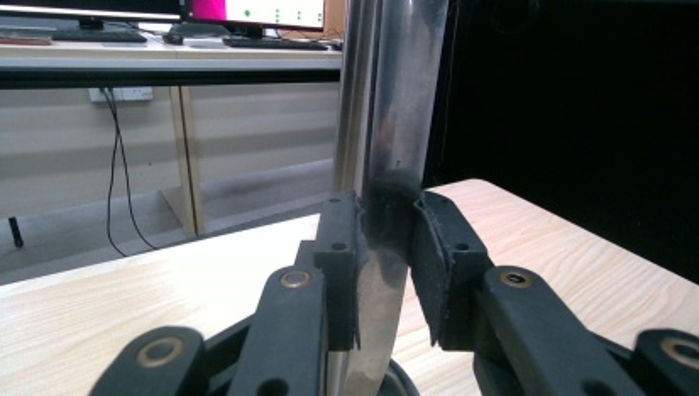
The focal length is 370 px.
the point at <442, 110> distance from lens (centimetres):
153
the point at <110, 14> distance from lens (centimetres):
131
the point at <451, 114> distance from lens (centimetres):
159
